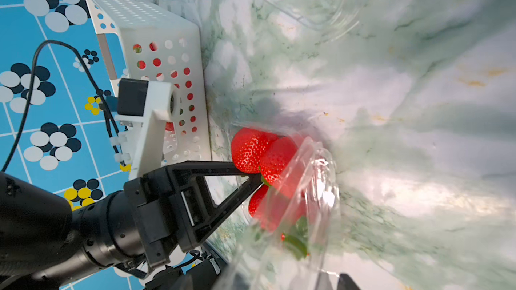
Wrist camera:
Prompt: Side offset from my fingertips to the white basket at [160, 38]?
Response: 3.8 inches left

Prompt: Find the gripper-frame vertical offset from the pointing axis to the white basket at [160, 38].
Response: 2.9 inches up

Prompt: Estimate how much forward motion is left before the fingertips draw level with the white basket at [160, 38].
Response: about 7.8 inches

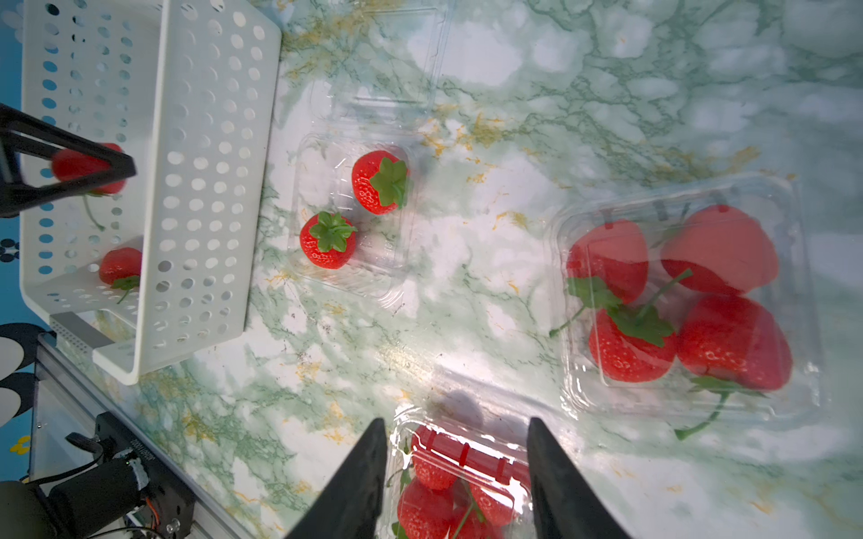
Prompt: Side offset from my fingertips to the white perforated plastic basket at [184, 98]?
Response: 6.9 inches left

Prompt: Find the gripper-frame vertical offset from the pointing axis to the white perforated plastic basket at [184, 98].
Response: 3.6 inches up

Prompt: Estimate how much forward motion is left before the fingertips draw level with the white perforated plastic basket at [184, 98].
Response: about 6.2 inches

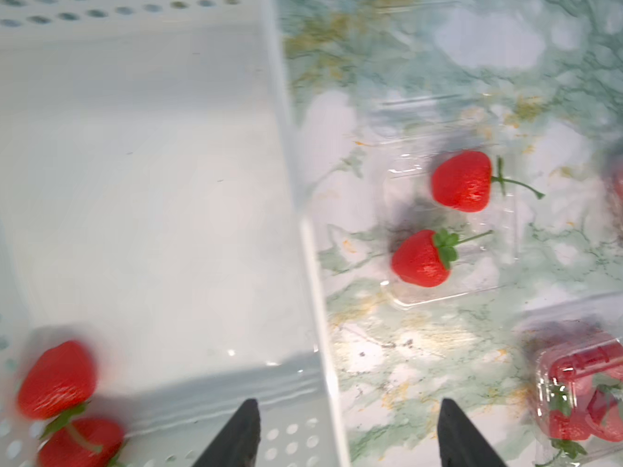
Prompt: Side offset from my fingertips to the red strawberry at [60, 380]?
Response: 7.4 inches left

Prompt: Find the gripper-frame vertical offset from the pointing axis to the white basket at [85, 192].
Response: 0.8 inches up

Prompt: Estimate how much forward motion is left before the fingertips draw level with the red strawberry at [60, 380].
Response: about 3.3 inches

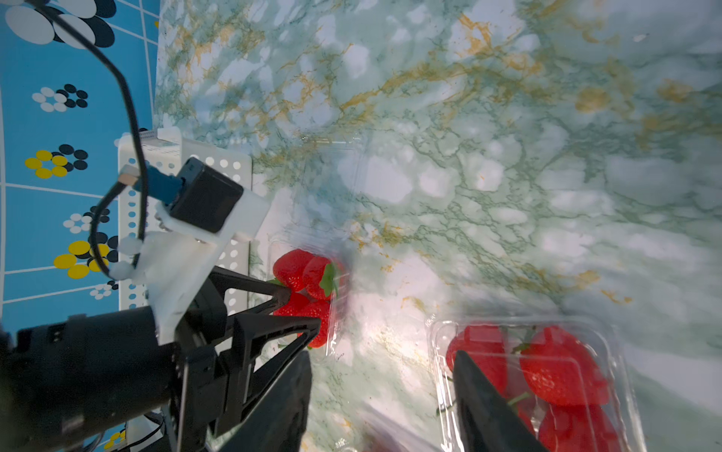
Prompt: Side offset from my fingertips to the container at [615, 435]?
Response: 5.0 inches right

Prompt: Find the gripper-frame vertical offset from the pointing axis to the strawberry at [562, 374].
Response: 1.7 inches down

Prompt: Estimate how much forward motion is left before the fingertips draw level with the container at [615, 435].
Response: about 0.4 inches

